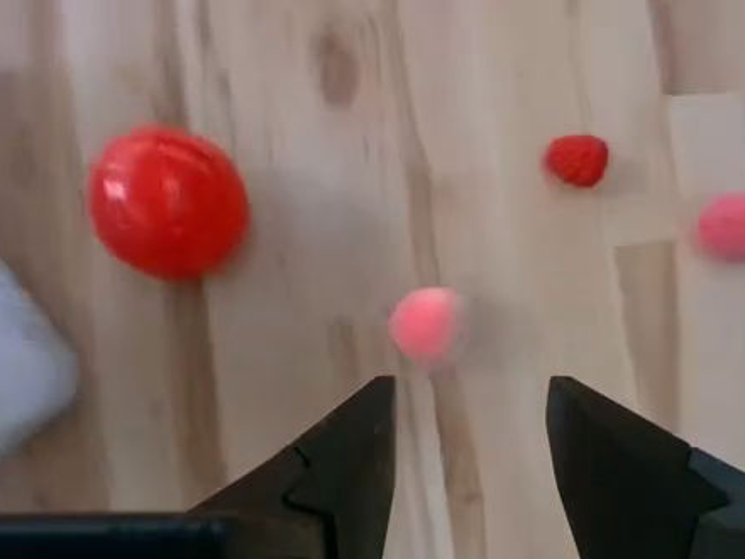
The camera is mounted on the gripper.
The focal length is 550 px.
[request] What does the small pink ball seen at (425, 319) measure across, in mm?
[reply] ~28 millimeters.
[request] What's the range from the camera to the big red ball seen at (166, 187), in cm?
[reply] ~19 centimeters.
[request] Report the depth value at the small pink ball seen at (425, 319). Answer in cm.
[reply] ~22 centimeters.
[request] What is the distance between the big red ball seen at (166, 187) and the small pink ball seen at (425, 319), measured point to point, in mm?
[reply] ~105 millimeters.
